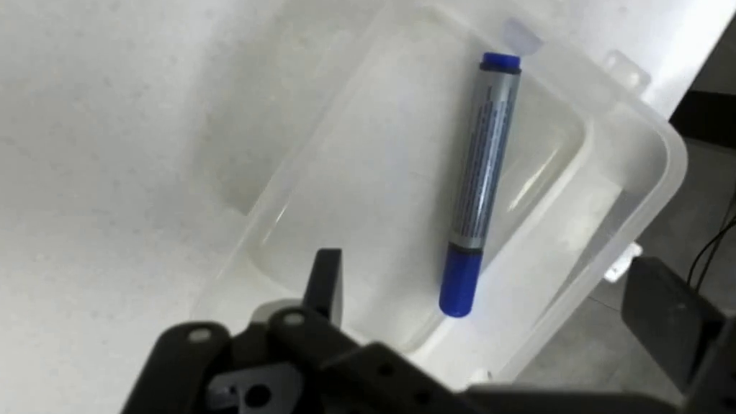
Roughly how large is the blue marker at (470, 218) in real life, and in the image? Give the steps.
Real size ≈ 12.9 cm
Edges: (451, 316), (503, 54)
Apparent size = √((503 − 451)² + (316 − 54)²) = 267 px
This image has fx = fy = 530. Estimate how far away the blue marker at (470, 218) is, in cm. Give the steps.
Depth = focal length × real size / apparent size = 530 × 12.9 / 267 = 25.6 cm
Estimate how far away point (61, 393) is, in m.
0.30
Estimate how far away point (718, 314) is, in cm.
12.7
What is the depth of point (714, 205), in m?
1.22
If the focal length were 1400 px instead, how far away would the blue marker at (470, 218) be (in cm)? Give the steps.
Depth = focal length × real size / apparent size = 1400 × 12.9 / 267 = 67.6 cm
